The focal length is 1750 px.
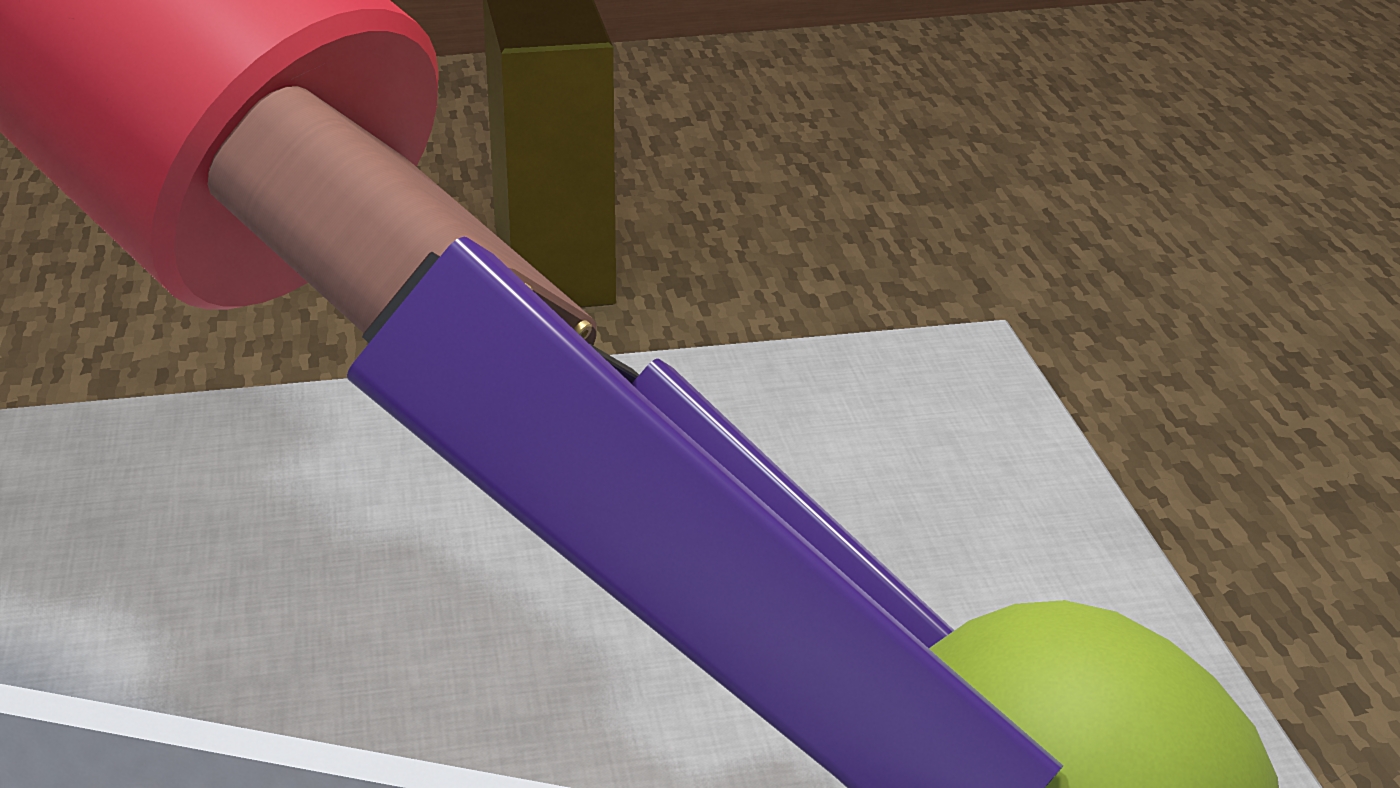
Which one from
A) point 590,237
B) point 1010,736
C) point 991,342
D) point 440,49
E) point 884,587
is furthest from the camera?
point 440,49

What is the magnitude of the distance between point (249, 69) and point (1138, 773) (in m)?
0.20

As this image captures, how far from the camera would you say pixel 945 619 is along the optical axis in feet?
1.74

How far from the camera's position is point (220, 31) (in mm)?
321

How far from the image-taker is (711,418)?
0.37 meters

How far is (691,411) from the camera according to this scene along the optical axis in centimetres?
37.0

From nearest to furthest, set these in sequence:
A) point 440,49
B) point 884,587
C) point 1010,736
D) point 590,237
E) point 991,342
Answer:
point 1010,736, point 884,587, point 991,342, point 590,237, point 440,49

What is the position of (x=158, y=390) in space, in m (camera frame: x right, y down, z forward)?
(-0.594, -0.004, 1.924)

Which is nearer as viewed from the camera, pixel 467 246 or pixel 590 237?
pixel 467 246

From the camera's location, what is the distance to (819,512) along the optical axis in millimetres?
358

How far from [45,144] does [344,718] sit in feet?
0.68

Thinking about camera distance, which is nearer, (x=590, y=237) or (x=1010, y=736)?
(x=1010, y=736)

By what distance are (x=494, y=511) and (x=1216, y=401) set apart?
59.33 inches

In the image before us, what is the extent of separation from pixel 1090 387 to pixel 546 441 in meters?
1.75

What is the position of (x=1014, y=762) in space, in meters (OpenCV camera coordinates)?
(0.046, 0.054, 0.255)

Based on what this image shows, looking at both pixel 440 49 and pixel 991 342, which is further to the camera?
pixel 440 49

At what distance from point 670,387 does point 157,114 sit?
0.12 meters

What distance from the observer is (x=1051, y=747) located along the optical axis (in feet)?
0.87

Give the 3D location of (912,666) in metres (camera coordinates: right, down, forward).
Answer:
(0.031, 0.040, 0.260)

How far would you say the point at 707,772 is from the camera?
47.6 centimetres

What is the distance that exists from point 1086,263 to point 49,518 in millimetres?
1790

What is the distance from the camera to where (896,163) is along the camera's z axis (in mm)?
2440

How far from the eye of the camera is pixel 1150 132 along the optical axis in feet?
8.34
